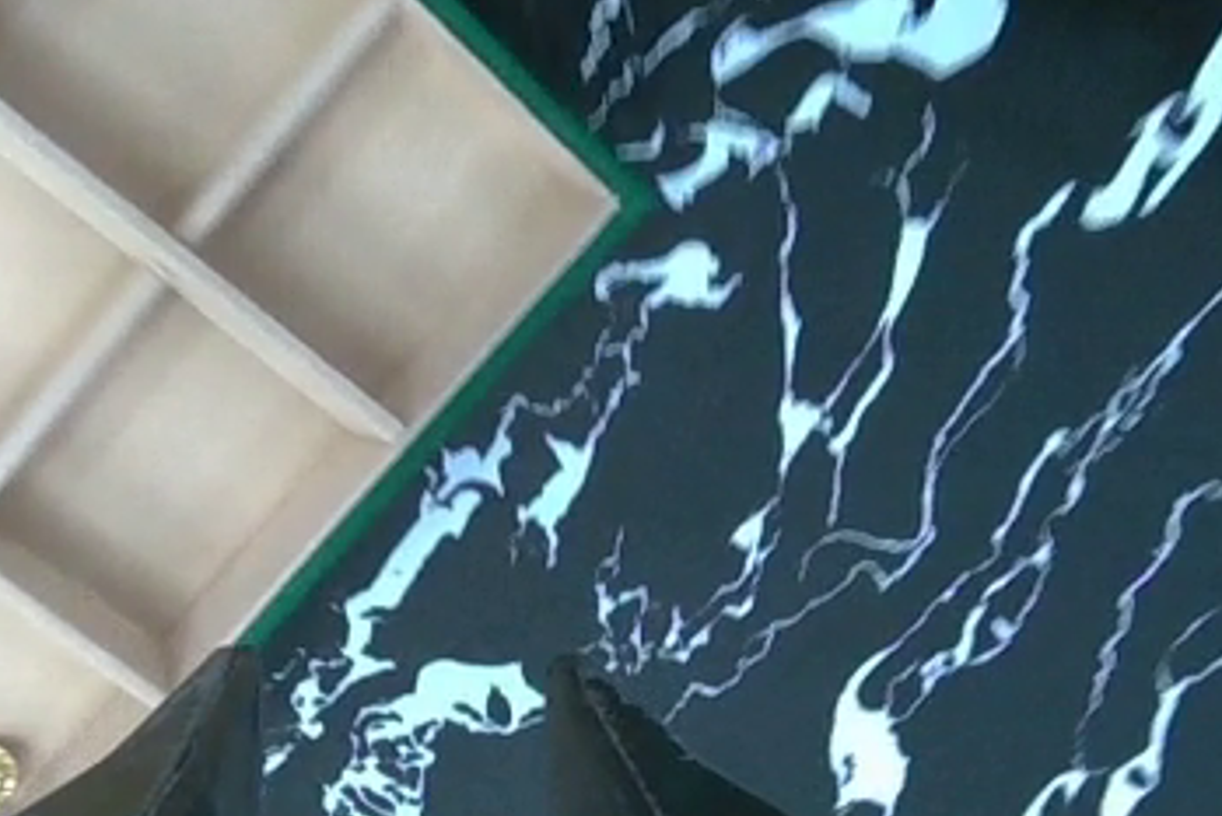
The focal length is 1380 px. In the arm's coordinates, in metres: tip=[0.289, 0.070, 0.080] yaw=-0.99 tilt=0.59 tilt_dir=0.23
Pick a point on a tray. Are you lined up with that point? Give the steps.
Tray: pixel (435, 201)
Where the gripper would land: (318, 511)
Gap right in the picture ≈ 0.020 m
Gap up in the picture ≈ 0.043 m
Picture right, in the arm's axes = (cos(yaw), sin(yaw)) = (cos(-0.99), sin(-0.99)) = (0.549, -0.836)
Picture up, in the arm's axes = (-sin(yaw), cos(yaw)) = (0.836, 0.549)
Move = gap right × picture right + gap up × picture up = 0.020 × (0.549, -0.836) + 0.043 × (0.836, 0.549) = (0.047, 0.007) m
Goal = tip + move = (0.289, 0.070) + (0.047, 0.007) = (0.336, 0.077) m
Length of the move = √(0.047² + 0.007²) = 0.048 m
Lined up (within 0.02 m)? 0.048 ≥ 0.02, so no
